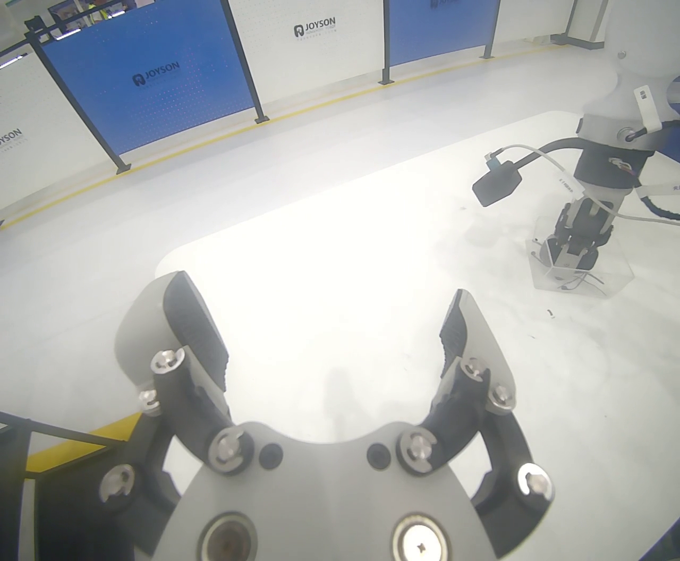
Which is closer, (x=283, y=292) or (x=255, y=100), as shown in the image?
(x=283, y=292)

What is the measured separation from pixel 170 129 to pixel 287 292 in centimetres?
286.7

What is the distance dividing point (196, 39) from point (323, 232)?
8.746 ft

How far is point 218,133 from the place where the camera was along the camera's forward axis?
2.517 meters

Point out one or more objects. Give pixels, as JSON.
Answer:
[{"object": "box", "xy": [611, 281]}]

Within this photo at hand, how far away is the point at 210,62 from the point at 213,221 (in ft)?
5.151

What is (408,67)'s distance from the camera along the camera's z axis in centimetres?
267.8

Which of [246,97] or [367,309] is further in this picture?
[246,97]

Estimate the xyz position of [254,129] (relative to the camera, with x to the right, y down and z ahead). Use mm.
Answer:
(-759, -1495, 2485)

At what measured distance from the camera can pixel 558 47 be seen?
9.730ft

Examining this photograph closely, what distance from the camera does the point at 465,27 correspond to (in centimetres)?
254.2

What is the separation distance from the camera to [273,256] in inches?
16.38

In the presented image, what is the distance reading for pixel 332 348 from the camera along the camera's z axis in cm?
30.6

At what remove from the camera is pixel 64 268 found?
166.4 centimetres

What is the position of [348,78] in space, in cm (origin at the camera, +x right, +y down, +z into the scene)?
(19.1, -211.1, 258.4)

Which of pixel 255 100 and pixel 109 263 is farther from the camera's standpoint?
pixel 255 100

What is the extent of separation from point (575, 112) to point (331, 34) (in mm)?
2225

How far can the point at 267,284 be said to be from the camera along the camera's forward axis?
383 millimetres
